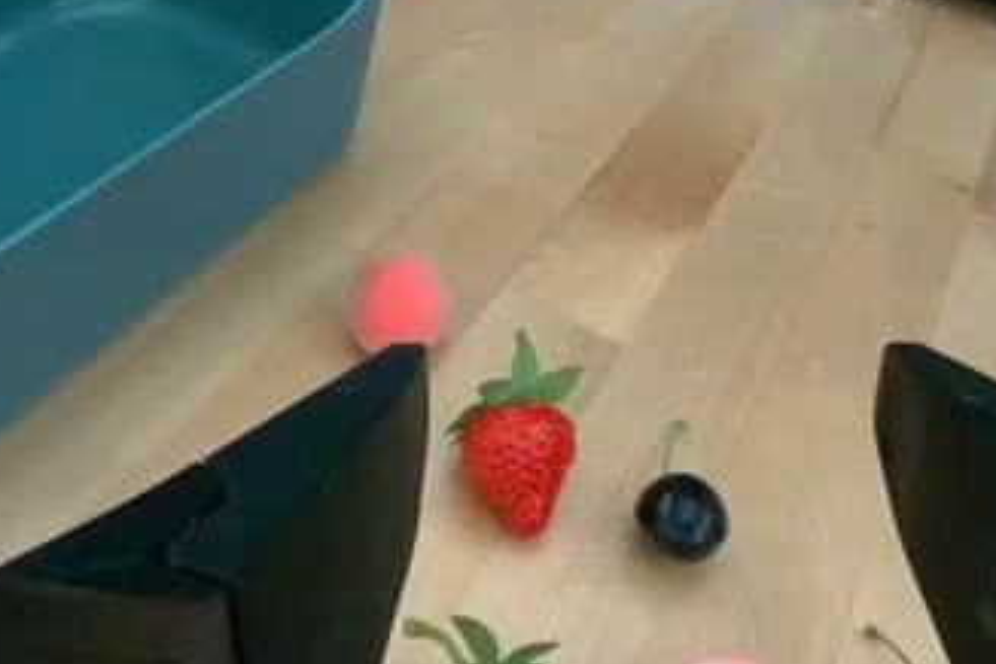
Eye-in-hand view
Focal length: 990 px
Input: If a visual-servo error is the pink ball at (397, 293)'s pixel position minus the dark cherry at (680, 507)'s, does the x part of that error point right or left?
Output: left
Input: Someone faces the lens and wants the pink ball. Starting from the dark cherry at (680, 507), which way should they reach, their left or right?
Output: right
